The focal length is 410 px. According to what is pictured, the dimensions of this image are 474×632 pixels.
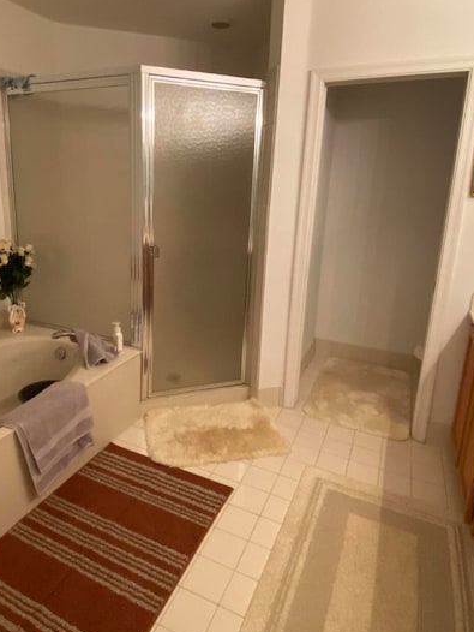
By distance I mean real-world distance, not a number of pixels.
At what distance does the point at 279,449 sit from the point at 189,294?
1004 mm

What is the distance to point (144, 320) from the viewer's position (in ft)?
7.74

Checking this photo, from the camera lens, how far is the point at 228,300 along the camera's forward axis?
2.59 meters

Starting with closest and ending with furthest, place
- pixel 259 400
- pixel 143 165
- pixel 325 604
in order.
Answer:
1. pixel 325 604
2. pixel 143 165
3. pixel 259 400

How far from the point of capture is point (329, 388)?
2.99 meters

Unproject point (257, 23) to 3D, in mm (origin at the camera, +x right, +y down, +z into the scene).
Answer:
(127, -1917, 2518)

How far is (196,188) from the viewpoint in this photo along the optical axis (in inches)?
91.4

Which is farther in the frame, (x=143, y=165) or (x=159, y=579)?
(x=143, y=165)

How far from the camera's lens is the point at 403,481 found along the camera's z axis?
218 centimetres

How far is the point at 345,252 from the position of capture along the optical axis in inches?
128

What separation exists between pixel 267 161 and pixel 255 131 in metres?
0.20

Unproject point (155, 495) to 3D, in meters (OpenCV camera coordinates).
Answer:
(-0.39, 0.81, 1.93)

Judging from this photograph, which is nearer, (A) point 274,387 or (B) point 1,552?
(B) point 1,552

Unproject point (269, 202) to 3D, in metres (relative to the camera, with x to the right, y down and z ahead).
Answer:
(0.17, -0.65, 2.29)

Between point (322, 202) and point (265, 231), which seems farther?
point (322, 202)

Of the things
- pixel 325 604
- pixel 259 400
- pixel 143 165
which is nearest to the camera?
pixel 325 604

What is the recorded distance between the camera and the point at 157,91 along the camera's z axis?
81.0 inches

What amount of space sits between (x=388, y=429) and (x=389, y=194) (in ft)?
5.31

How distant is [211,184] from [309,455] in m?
1.60

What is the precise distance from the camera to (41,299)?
2608 mm

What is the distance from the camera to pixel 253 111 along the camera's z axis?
2270mm

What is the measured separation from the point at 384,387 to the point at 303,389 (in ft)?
1.91

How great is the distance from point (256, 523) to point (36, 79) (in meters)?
2.62
